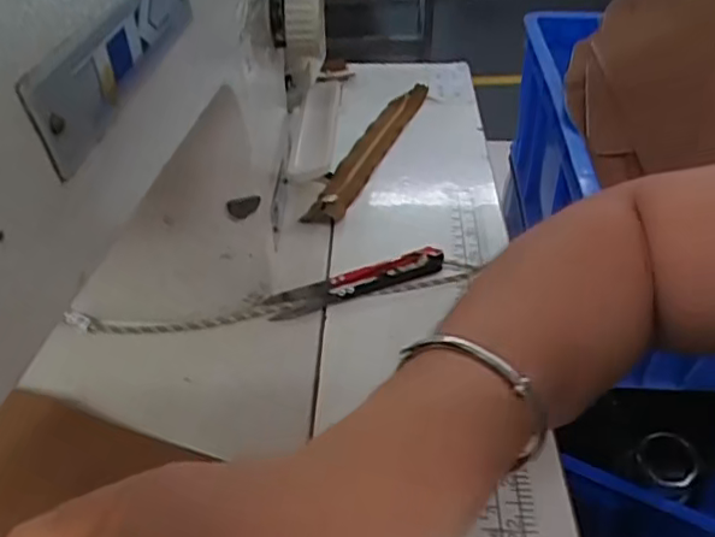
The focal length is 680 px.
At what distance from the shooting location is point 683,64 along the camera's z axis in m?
0.608

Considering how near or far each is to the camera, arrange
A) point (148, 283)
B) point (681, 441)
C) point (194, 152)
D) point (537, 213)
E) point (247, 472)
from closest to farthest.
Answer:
point (247, 472) < point (194, 152) < point (148, 283) < point (681, 441) < point (537, 213)

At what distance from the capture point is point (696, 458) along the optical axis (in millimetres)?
756

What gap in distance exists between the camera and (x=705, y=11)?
0.571 meters

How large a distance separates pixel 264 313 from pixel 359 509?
171 millimetres

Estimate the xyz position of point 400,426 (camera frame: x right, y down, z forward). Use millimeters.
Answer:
(15, 57, 244)

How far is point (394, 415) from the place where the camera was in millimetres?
245

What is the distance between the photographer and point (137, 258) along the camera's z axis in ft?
1.125

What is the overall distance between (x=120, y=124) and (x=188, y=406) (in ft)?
0.593

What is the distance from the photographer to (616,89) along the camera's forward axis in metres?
0.593

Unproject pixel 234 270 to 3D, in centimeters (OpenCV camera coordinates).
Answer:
(-6.5, 0.1, 35.6)

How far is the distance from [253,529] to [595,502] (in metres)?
0.690

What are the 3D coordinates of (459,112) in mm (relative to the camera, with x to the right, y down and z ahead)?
(86, -132, 576)

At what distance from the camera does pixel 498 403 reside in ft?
0.806

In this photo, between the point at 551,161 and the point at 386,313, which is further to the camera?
the point at 551,161

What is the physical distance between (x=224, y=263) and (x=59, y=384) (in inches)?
3.96

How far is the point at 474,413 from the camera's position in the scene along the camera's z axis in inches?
9.65

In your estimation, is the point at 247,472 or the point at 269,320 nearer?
the point at 247,472

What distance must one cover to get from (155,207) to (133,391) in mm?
91

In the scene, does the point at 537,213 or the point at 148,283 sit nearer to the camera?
the point at 148,283

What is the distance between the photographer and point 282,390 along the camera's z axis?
0.339 metres

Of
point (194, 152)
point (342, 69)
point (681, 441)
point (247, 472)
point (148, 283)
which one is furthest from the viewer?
point (681, 441)

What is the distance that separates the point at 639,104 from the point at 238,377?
48.3 cm
